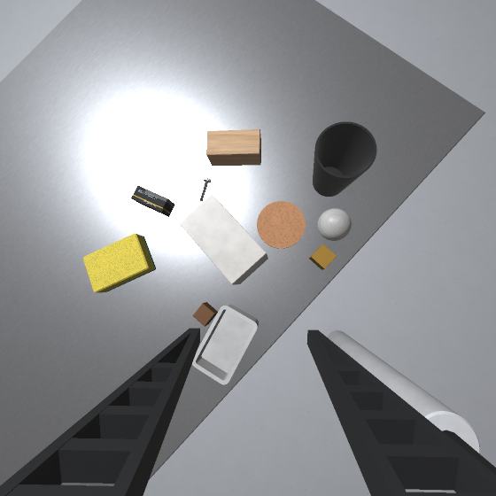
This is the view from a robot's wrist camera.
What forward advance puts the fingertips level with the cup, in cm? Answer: 34.5
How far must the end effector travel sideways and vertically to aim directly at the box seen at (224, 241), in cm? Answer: left: 3.9 and up: 1.0
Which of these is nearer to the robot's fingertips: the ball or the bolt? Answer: ball
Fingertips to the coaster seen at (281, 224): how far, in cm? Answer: 36.6
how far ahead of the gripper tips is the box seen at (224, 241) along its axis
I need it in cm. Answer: 27.7
